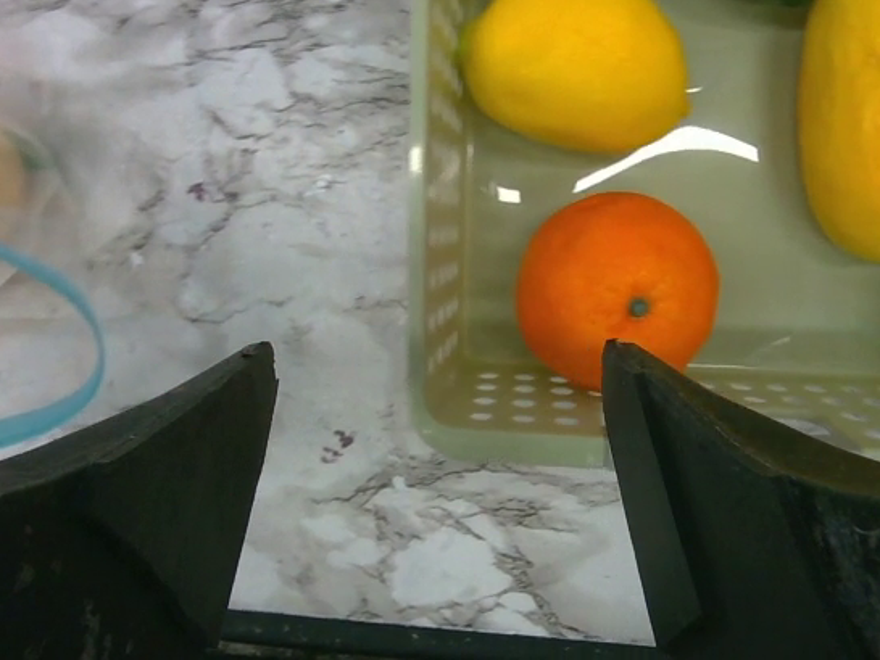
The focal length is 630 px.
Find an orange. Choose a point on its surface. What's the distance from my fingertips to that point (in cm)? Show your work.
Where the fingertips would meet: pixel (441, 361), depth: about 14.9 cm
Orange: pixel (616, 266), depth: about 21.1 cm
Ahead = object depth - fingertip depth = 21.1 - 14.9 = 6.2 cm
Right of the fingertips: about 5.6 cm
Down from the fingertips: about -2.3 cm
Straight-line distance = sqrt(ahead^2 + right^2 + down^2) = sqrt(6.2^2 + 5.6^2 + (-2.3)^2) = 8.7 cm
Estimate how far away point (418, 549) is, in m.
0.303
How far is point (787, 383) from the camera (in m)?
0.263
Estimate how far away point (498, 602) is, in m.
0.302
